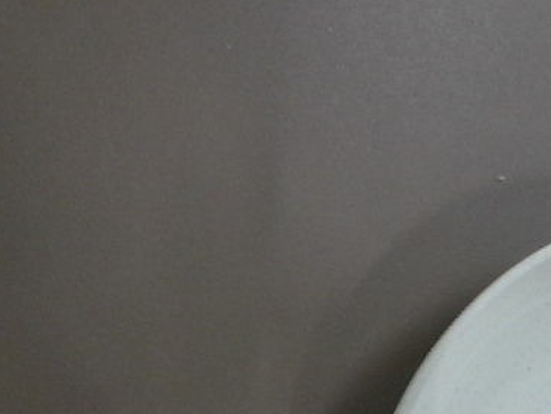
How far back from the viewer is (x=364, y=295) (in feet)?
0.627

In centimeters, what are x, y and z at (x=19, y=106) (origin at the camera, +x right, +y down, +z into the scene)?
(-6.2, -2.4, 17.6)

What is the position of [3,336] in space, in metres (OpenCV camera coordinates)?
(-0.065, 0.031, 0.167)

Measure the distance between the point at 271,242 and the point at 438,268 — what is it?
0.051 m

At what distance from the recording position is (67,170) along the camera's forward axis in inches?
6.95

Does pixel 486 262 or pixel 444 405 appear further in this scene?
pixel 486 262

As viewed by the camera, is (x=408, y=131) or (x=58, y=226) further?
(x=408, y=131)

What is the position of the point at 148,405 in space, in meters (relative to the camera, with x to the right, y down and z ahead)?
(-0.032, 0.050, 0.173)

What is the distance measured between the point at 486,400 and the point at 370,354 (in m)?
0.036

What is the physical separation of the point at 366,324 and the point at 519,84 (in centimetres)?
9.1

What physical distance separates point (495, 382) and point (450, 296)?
0.028m

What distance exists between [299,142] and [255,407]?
7.3 centimetres

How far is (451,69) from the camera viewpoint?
0.208 m

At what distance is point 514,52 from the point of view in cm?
21.5

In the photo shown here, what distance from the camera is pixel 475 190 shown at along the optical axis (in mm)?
205

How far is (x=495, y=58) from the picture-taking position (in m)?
0.212

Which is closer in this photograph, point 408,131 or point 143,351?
point 143,351

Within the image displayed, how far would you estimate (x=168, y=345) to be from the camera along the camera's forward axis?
176 millimetres

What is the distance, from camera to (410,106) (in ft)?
0.666

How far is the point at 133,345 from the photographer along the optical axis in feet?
0.571
